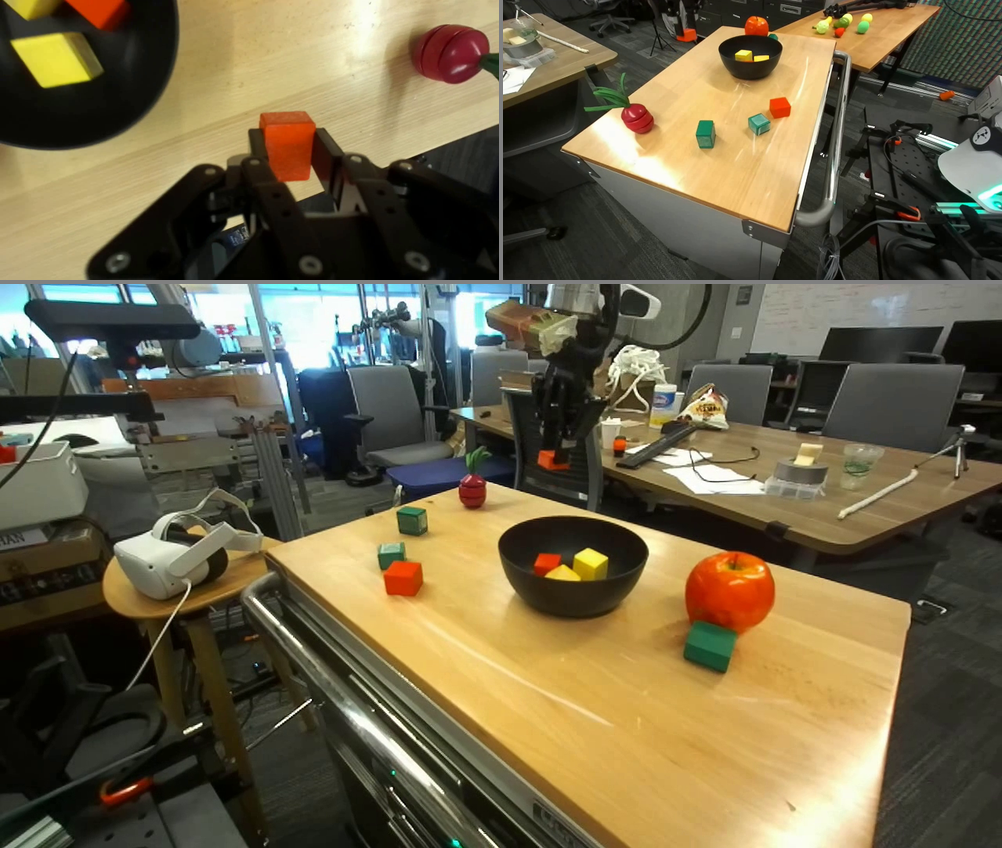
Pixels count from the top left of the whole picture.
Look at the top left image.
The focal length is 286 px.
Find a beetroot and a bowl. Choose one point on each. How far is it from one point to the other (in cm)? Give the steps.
Beetroot: pixel (452, 53), depth ≈ 25.3 cm
Bowl: pixel (132, 97), depth ≈ 24.0 cm
Difference across the image ≈ 28.0 cm
Depth difference = 25.3 − 24.0 = 1.3 cm
Total distance = √(difference across the image² + depth difference²) = √(28.0² + 1.3²) = 28.0 cm
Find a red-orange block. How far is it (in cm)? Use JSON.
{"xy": [290, 155], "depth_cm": 16.2}
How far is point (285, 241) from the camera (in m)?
0.074
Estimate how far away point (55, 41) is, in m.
0.207
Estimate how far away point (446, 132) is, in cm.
34.1
